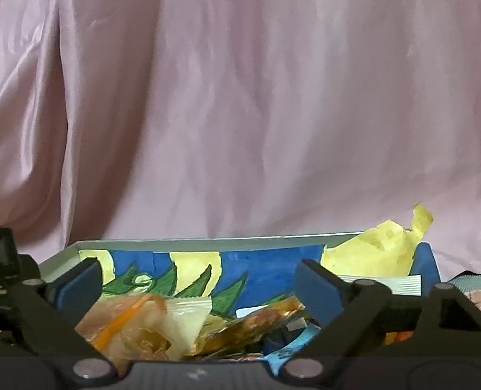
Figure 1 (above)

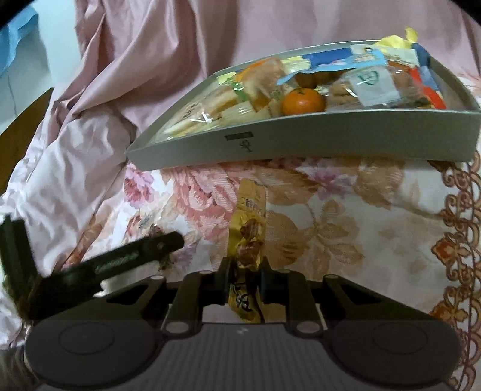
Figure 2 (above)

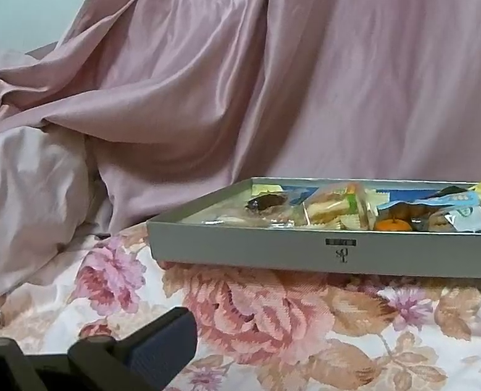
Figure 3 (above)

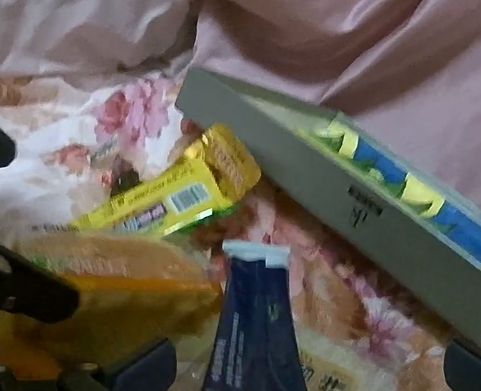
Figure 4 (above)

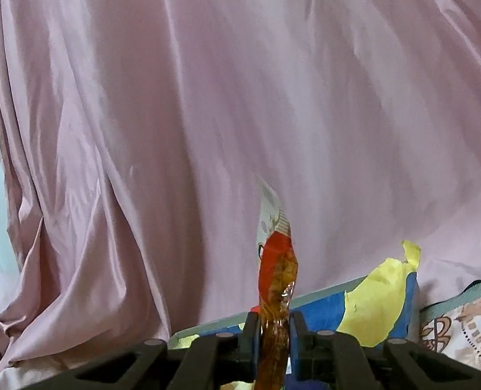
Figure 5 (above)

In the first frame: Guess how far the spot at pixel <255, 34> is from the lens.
37.2 cm
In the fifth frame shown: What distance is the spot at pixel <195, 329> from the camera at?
43.5 cm
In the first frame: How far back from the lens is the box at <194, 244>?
34.6 cm
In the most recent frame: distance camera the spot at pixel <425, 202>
37.7 cm
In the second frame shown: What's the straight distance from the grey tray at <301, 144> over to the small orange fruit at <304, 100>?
4.5 cm
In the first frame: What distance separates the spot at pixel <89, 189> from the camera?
42.0 cm
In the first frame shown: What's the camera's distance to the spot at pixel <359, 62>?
34.4 cm
